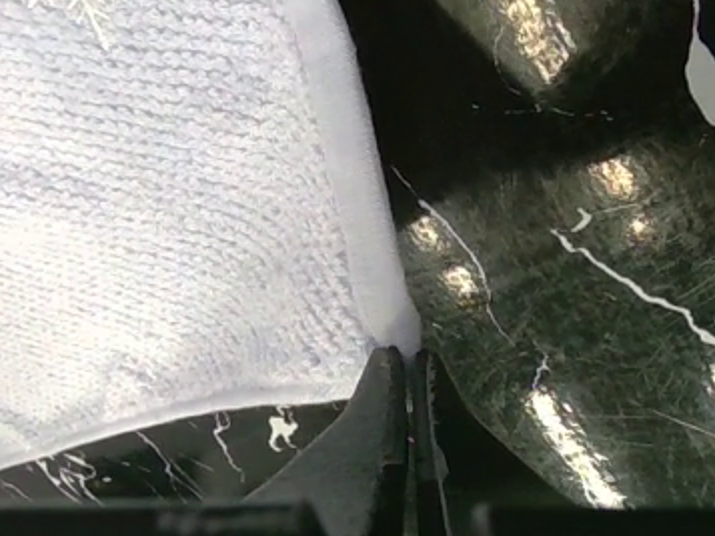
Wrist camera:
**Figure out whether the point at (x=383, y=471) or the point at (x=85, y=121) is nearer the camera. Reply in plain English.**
Between the point at (x=85, y=121) and the point at (x=383, y=471), the one that comes first in depth is the point at (x=383, y=471).

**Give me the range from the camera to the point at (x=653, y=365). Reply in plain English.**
Relative to the camera, the point at (x=653, y=365) sits at a depth of 17.8cm.

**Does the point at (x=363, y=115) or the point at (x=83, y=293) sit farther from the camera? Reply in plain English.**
Comparing the point at (x=83, y=293) and the point at (x=363, y=115), the more distant object is the point at (x=83, y=293).

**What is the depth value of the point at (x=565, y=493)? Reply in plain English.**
From the viewpoint of this photo, the point at (x=565, y=493) is 22.1cm away.

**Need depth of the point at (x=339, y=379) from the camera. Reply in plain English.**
Judging by eye, the point at (x=339, y=379) is 22.1cm from the camera.

